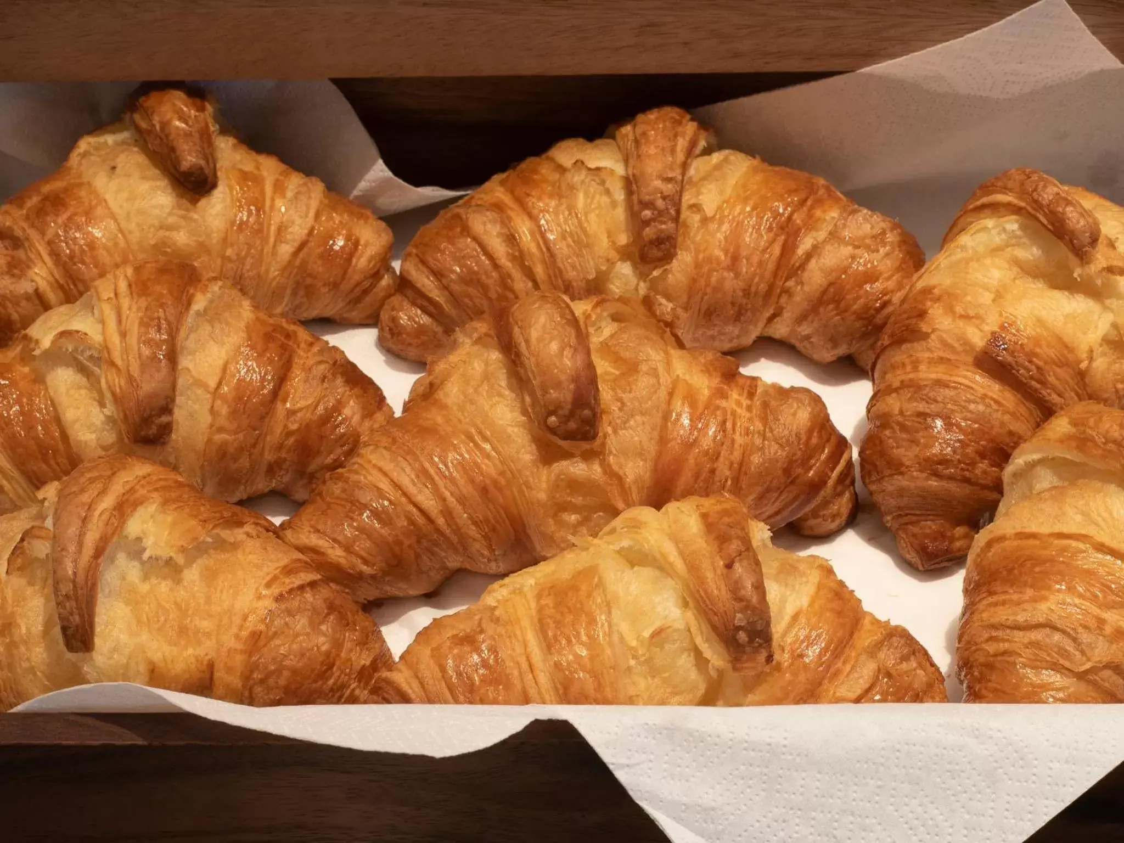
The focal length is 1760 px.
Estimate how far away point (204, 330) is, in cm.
49.0
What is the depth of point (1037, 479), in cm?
46.5
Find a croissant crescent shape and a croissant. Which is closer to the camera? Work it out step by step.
Croissant crescent shape: at (666, 624), depth ≈ 43.0 cm
Croissant: at (566, 450), depth ≈ 47.5 cm
Comparison: 43.0 < 47.5
Answer: croissant crescent shape
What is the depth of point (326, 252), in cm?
53.9
